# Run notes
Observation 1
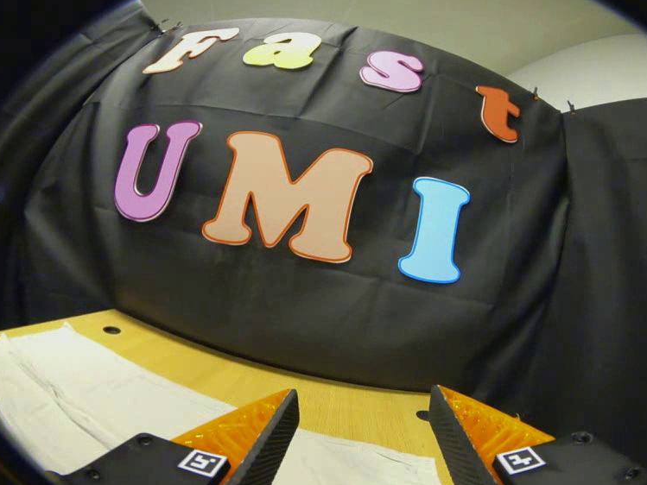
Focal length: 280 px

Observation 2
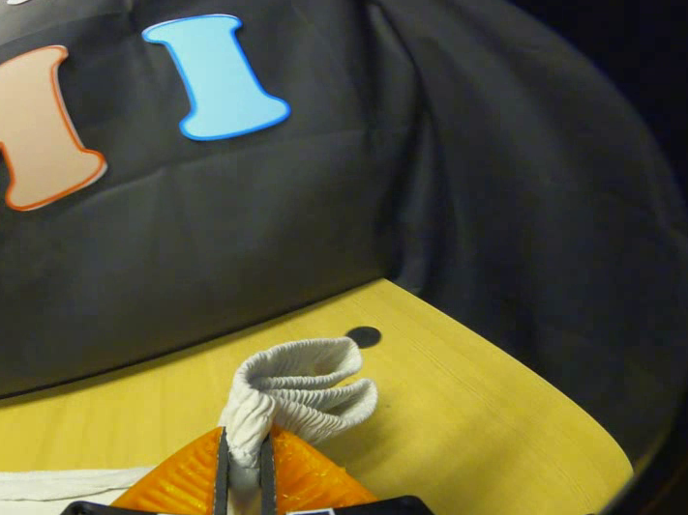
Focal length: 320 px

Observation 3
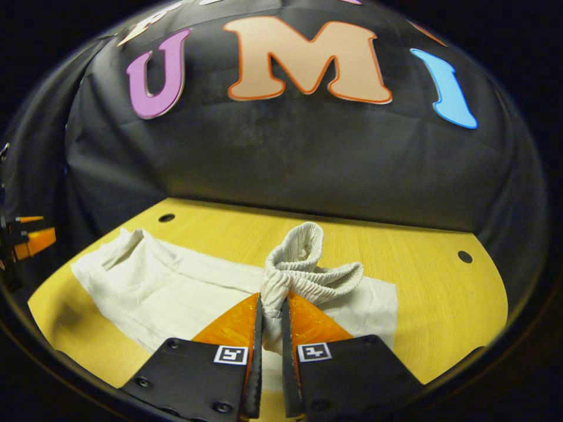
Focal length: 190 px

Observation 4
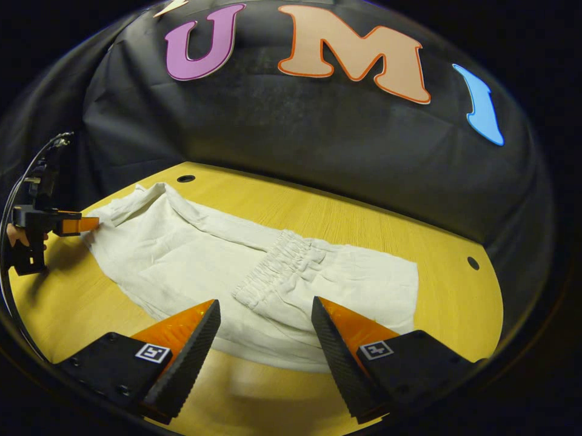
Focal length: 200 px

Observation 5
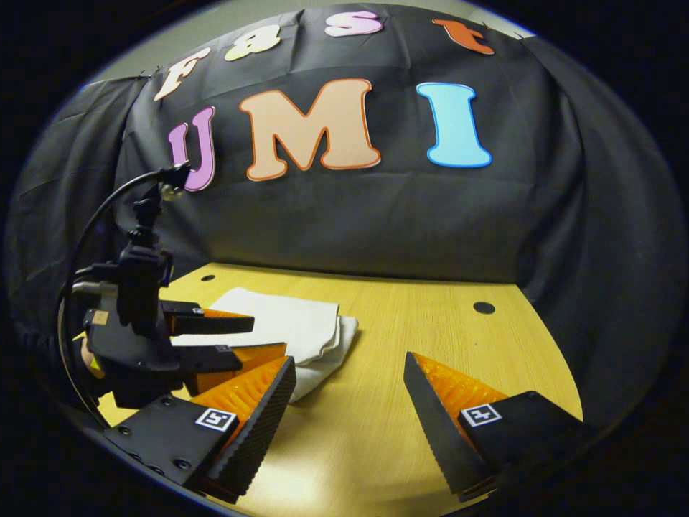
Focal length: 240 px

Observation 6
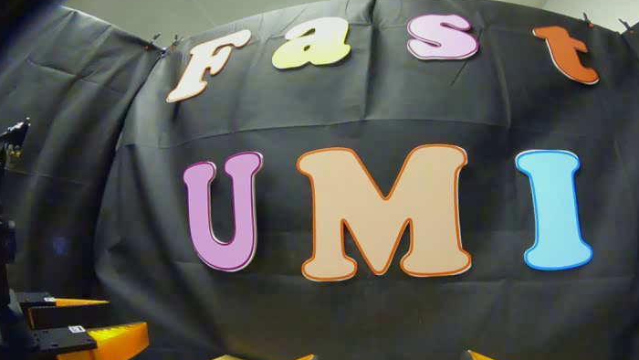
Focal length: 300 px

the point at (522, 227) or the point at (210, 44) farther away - The point at (210, 44)
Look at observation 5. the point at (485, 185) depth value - 446 millimetres
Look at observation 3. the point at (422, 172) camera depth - 406 millimetres
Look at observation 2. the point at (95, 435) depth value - 244 millimetres
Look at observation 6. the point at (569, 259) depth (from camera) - 399 millimetres
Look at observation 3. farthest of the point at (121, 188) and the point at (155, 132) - The point at (121, 188)
